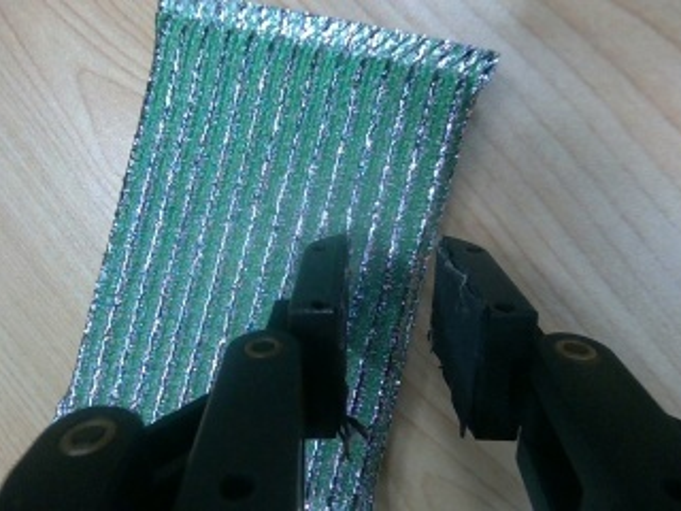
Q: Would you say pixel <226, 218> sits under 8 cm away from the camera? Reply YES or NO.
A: NO
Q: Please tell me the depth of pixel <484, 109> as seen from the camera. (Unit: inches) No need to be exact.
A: 5 in
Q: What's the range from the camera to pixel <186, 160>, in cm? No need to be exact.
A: 13 cm
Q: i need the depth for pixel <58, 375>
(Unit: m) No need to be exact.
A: 0.14 m
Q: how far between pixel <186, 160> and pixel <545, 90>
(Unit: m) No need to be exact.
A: 0.10 m
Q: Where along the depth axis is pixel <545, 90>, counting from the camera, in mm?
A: 125 mm
